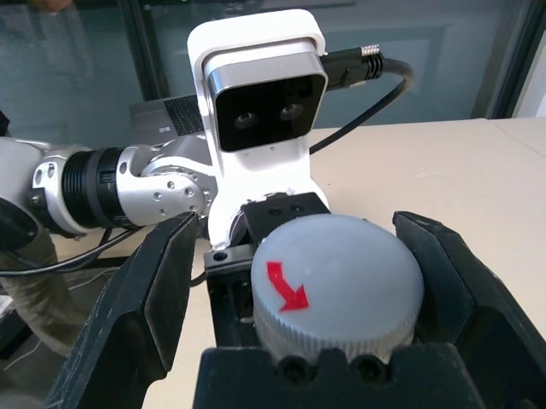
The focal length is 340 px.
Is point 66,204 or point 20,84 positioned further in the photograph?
point 20,84

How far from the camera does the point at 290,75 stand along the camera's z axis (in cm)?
12.9

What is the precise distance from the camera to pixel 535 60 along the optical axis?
1.25 metres

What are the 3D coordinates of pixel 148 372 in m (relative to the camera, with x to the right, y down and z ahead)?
(-0.028, 0.041, 0.081)

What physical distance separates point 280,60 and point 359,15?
114.5 cm

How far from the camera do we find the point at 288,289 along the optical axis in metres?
0.10

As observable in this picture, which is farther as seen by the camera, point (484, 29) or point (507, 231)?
point (484, 29)

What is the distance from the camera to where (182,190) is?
0.773ft

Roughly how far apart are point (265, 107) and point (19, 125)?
1450 mm

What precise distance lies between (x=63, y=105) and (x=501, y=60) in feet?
5.40

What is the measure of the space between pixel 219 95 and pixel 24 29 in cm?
129.6

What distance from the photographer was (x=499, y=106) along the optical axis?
4.560 feet

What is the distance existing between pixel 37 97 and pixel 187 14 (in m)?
0.62

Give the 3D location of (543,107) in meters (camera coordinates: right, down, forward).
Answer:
(1.072, -0.367, 1.285)

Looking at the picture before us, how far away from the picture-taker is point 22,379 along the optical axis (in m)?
0.95

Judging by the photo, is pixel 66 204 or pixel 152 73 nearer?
pixel 66 204

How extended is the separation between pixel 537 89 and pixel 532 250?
127.0cm

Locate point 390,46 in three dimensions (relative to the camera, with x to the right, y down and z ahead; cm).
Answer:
(43.1, -54.5, 116.2)

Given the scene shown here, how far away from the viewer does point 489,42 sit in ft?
3.97

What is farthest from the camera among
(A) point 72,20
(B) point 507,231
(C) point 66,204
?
(A) point 72,20

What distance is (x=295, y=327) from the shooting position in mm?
86

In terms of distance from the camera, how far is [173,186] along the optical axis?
236 mm

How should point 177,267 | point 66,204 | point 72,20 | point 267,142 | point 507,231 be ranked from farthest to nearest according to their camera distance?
point 72,20, point 507,231, point 66,204, point 267,142, point 177,267
